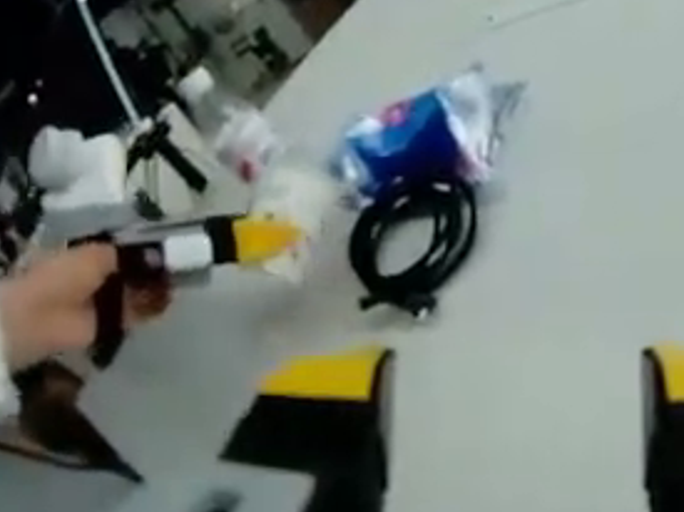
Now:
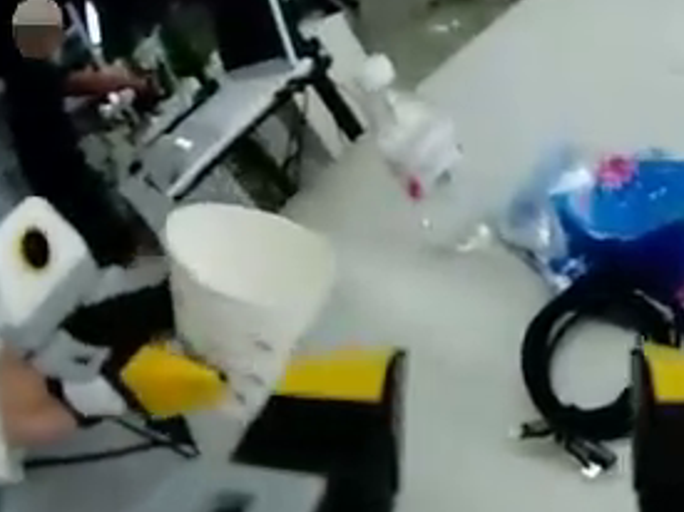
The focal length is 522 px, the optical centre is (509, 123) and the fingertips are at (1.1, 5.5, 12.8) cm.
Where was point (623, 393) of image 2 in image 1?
[428, 254]
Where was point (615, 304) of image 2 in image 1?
[415, 203]
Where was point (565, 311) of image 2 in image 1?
[378, 220]
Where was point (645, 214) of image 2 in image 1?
[416, 122]
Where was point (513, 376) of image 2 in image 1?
[350, 278]
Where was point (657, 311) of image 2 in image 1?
[443, 192]
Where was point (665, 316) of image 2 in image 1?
[448, 192]
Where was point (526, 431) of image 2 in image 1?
[363, 304]
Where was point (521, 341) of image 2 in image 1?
[351, 254]
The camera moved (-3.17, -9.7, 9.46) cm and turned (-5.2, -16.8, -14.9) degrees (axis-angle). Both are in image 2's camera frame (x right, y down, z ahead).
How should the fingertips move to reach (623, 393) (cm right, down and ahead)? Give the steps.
Match in image 1: (428, 254)
Lens distortion: too large to triangulate
Depth by eye: about 24.9 cm
Right of the camera: about 6.1 cm
Down from the camera: about 14.6 cm
Offset = (right, down, depth) - fingertips = (6.1, 14.6, 24.9) - (1.1, 5.5, 12.8) = (5.0, 9.1, 12.1) cm
Between the fingers? no
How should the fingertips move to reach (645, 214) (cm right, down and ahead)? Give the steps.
Match in image 1: (416, 122)
Lens distortion: small
Corrected for the turn = (416, 122) rotated by (5.2, 16.8, 14.9) degrees = (578, 71)
Shift in y = 71 - 214 = -143 px
Pixels from centre = 71 - 123 = -52 px
Depth = (focal length * move down - pixels from centre * move ahead) / shift = (522 * (-9.7) - (-52) * 9.46) / (-143) = (-5063.4 - (-491.92)) / (-143) = -4571.48 / (-143) = 32.0 cm
Right of the camera: about 8.7 cm
Down from the camera: about 5.8 cm
Offset = (right, down, depth) - fingertips = (8.7, 5.8, 32.0) - (1.1, 5.5, 12.8) = (7.6, 0.3, 19.2) cm
Between the fingers? no
